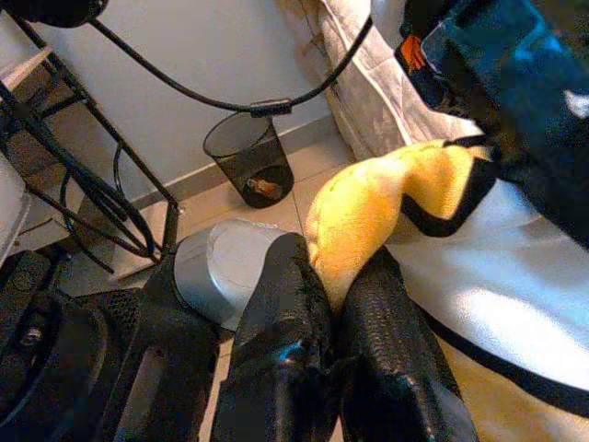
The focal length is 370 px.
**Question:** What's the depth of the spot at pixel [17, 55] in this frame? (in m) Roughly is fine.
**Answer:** 0.88

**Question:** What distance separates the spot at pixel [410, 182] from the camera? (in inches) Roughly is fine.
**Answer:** 3

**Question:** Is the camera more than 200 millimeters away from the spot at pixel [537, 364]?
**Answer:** no

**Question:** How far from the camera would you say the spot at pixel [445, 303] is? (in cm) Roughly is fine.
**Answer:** 9

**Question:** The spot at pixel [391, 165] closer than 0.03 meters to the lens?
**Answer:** no

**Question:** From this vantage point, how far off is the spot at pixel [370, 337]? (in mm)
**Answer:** 60

